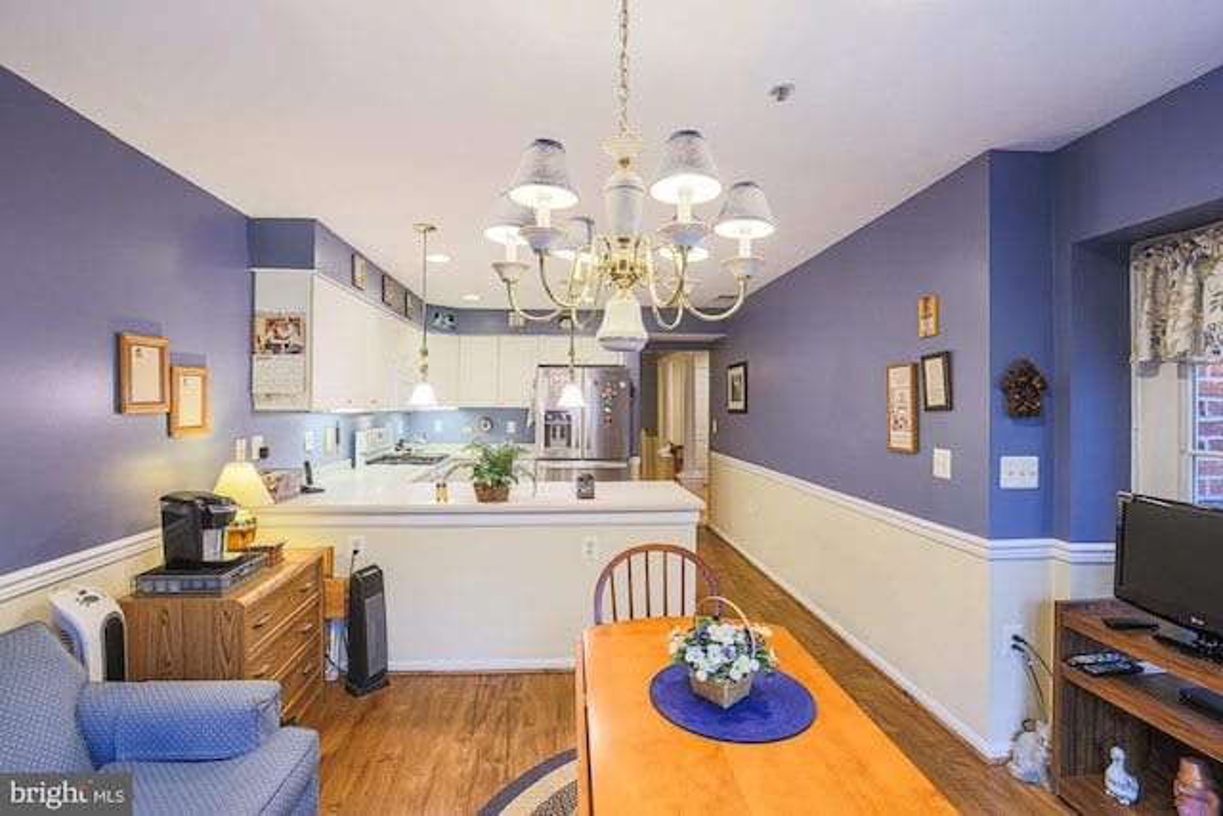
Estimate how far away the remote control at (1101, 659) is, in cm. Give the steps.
Edges: (1067, 661), (1125, 655)
Actual span parallel to the image plane ≈ 21.9 cm
Apparent span = sqrt((1125 - 1067)^2 + (661 - 655)^2) = 58 px
Focal length ≈ 570 px
Distance = focal length * actual span / apparent span = 570 * 21.9 / 58 = 215.2 cm
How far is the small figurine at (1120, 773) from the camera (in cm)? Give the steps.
Edges: (1122, 748), (1122, 804)
Actual span parallel to the image plane ≈ 20.2 cm
Apparent span = 804 - 748 = 56 px
Distance = focal length * actual span / apparent span = 570 * 20.2 / 56 = 205.6 cm
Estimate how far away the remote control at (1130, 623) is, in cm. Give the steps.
Edges: (1103, 624), (1157, 624)
Actual span parallel to the image plane ≈ 19.3 cm
Apparent span = 1157 - 1103 = 54 px
Distance = focal length * actual span / apparent span = 570 * 19.3 / 54 = 203.7 cm
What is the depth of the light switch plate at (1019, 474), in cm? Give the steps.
Edges: (999, 472), (1039, 472)
Actual span parallel to the image plane ≈ 16.7 cm
Apparent span = 1039 - 999 = 40 px
Distance = focal length * actual span / apparent span = 570 * 16.7 / 40 = 238.0 cm
